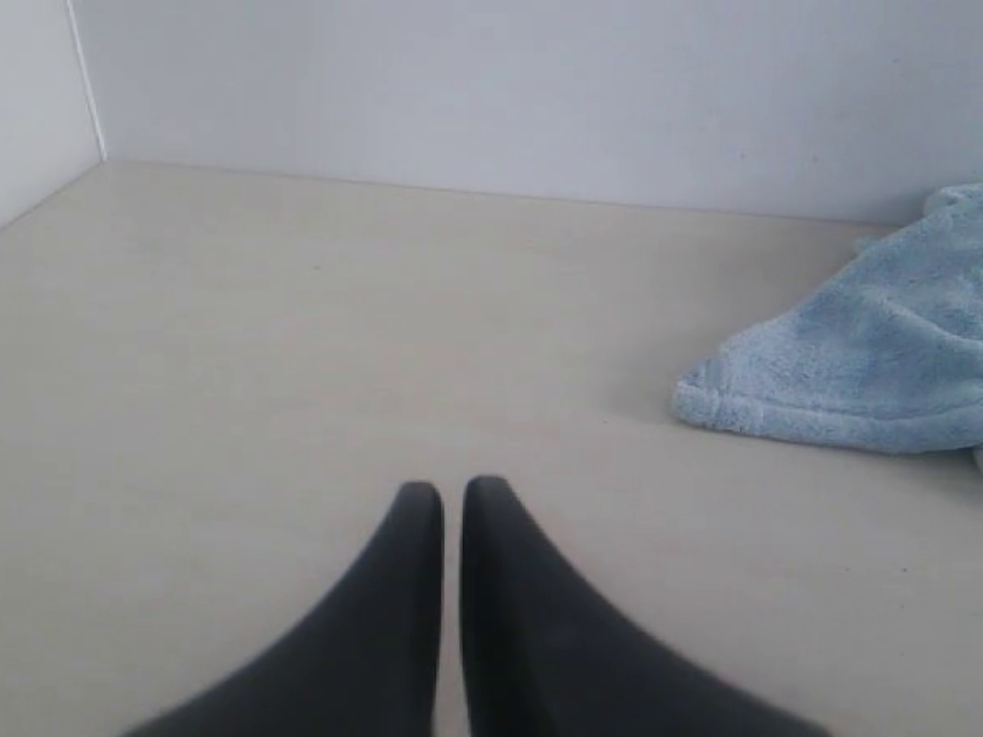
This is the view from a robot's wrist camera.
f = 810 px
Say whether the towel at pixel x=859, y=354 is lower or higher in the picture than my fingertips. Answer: Higher.
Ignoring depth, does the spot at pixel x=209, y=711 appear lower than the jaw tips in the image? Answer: Yes.
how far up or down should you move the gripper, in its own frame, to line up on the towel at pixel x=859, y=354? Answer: Down 85mm.
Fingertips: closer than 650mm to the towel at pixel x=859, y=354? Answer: Yes.
